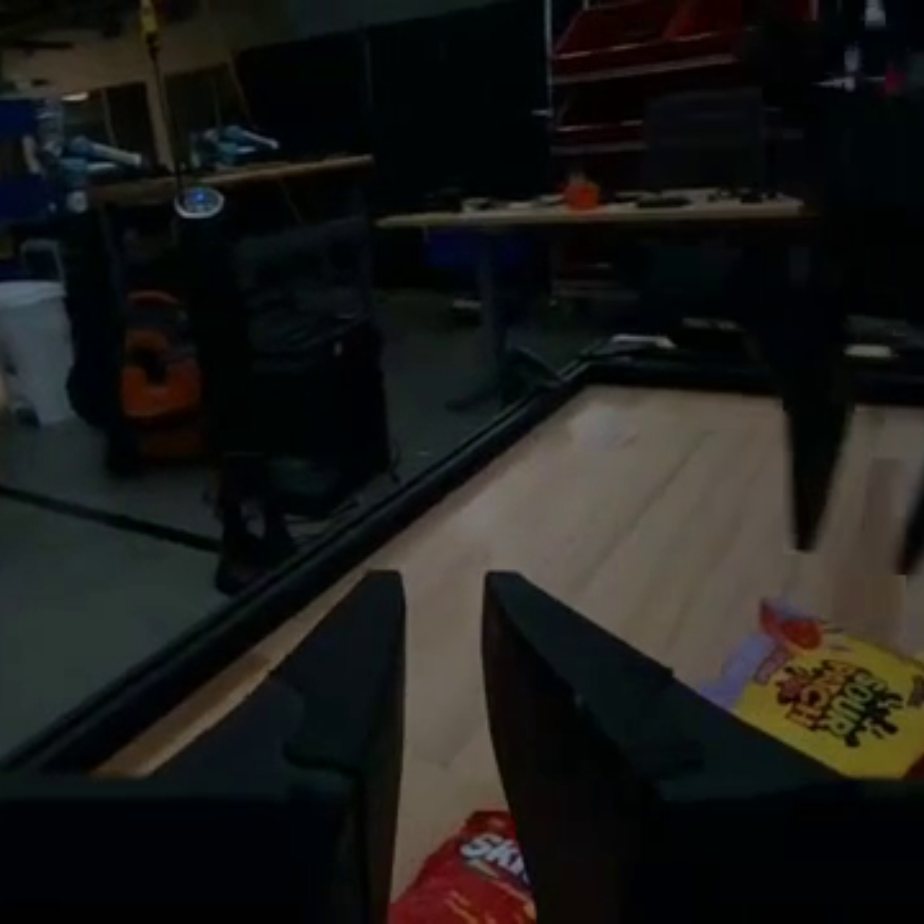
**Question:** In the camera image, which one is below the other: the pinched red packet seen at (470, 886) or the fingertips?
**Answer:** The pinched red packet seen at (470, 886) appears below the fingertips in the camera image.

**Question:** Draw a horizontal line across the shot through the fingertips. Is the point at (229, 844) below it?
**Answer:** Yes.

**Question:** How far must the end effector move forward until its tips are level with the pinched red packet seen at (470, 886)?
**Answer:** 10.9 cm or so.

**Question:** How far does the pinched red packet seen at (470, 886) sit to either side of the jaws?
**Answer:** Just about 2.0 cm to the right.

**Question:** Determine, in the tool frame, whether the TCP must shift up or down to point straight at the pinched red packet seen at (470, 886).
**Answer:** Move down.

